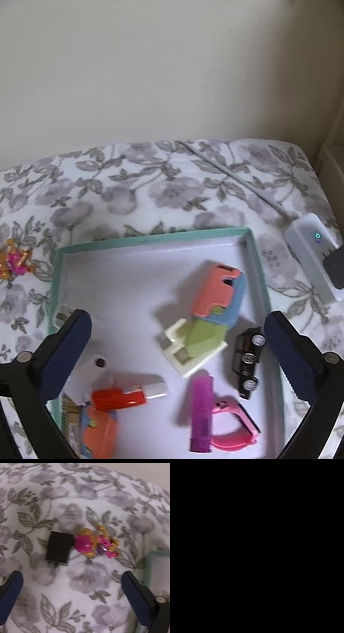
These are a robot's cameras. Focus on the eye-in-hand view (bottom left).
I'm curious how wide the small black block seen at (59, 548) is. ~41 mm
